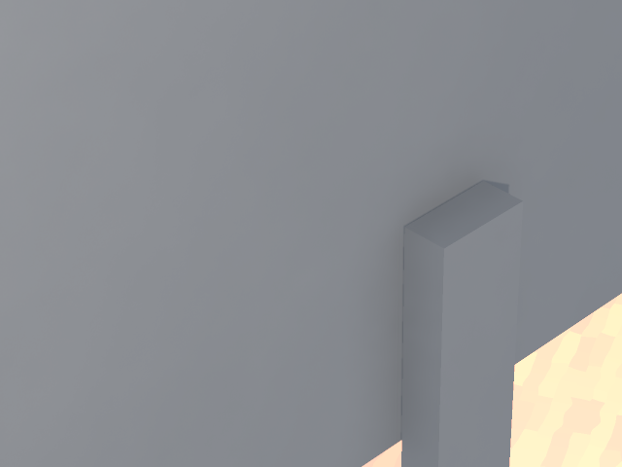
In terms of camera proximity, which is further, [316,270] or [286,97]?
[316,270]

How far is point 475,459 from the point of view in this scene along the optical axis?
107.5cm

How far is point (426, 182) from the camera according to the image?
3.258 feet

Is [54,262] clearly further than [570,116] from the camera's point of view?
No

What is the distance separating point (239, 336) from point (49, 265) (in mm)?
131

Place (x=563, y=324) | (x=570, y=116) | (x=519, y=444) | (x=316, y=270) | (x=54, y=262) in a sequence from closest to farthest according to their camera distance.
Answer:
(x=54, y=262)
(x=316, y=270)
(x=570, y=116)
(x=563, y=324)
(x=519, y=444)

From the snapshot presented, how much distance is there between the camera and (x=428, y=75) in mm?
960

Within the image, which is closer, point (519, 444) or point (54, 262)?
point (54, 262)

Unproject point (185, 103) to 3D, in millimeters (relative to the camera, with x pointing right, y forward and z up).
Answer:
(-50, 852, 52)

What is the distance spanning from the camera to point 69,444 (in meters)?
0.89

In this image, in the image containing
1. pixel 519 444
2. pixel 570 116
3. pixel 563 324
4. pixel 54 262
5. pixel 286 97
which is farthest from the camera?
pixel 519 444

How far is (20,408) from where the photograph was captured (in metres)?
0.86

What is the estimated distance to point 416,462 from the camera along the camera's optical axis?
1065mm

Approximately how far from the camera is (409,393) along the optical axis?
104.4 cm

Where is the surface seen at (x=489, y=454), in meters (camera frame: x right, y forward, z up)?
(0.091, 1.083, -0.112)

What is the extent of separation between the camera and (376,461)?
1.28 metres

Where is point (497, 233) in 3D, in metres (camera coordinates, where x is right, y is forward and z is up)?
(0.088, 1.004, 0.000)

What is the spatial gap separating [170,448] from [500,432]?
0.704ft

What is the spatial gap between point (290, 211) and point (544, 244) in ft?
0.68

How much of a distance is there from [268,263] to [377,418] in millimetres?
146

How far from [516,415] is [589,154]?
0.28 metres

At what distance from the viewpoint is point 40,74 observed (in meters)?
0.79

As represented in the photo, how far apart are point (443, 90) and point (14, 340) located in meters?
0.25
